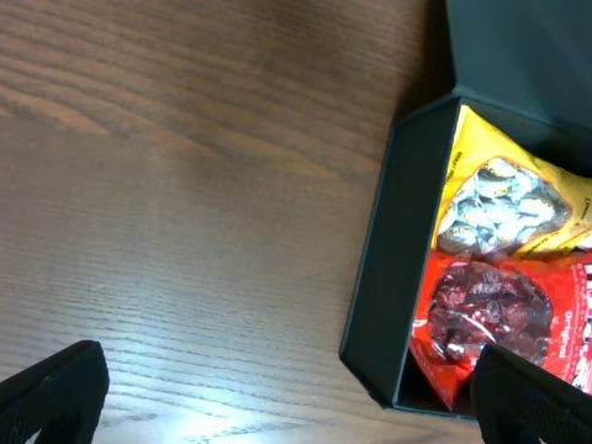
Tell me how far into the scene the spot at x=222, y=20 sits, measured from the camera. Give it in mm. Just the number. 273
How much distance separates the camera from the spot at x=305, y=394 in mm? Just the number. 294
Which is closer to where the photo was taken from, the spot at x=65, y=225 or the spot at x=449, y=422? spot at x=65, y=225
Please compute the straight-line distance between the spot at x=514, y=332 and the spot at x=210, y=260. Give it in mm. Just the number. 200
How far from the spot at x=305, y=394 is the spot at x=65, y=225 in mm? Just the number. 204
